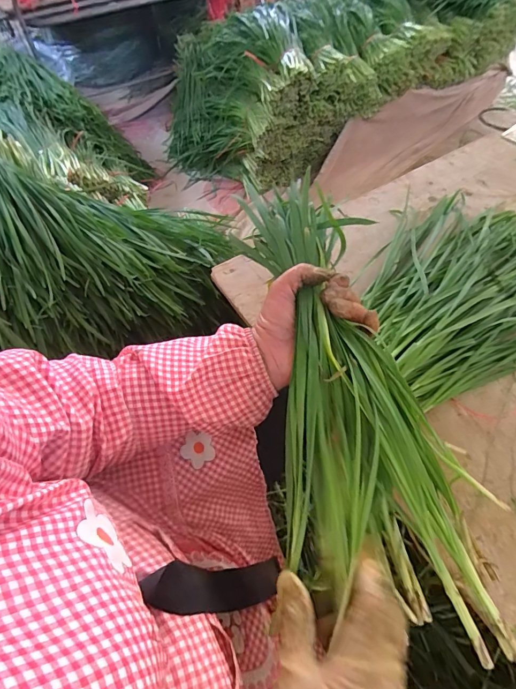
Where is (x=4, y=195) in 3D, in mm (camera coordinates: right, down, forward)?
(-431, -254, 618)

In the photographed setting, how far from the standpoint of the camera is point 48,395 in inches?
10.83

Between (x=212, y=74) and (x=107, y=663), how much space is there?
4.561 feet

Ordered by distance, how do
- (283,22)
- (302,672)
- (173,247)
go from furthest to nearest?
(283,22), (173,247), (302,672)

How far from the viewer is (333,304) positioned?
1.055ft

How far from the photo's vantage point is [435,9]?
44.32 inches

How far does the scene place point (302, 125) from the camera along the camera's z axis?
112.1 centimetres

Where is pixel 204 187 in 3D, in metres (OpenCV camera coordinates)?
(-0.193, -0.555, 1.300)

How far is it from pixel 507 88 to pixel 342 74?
101.1cm

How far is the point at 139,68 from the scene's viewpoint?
5.653ft

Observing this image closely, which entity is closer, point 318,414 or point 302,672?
point 302,672

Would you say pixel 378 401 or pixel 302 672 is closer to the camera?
pixel 302 672

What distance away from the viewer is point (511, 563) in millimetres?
390

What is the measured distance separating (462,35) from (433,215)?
3.183 feet

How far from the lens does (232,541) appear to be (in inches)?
16.13

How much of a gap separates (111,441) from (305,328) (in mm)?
184

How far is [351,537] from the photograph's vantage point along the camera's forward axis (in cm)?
28.1

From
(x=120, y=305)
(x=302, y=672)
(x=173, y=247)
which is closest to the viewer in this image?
(x=302, y=672)

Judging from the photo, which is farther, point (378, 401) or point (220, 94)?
point (220, 94)

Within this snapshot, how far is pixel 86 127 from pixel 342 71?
0.786 meters

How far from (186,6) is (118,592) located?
2009mm

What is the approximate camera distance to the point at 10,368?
0.265 m

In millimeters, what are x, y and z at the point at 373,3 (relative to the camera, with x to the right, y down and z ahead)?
(357, -1070, 1146)
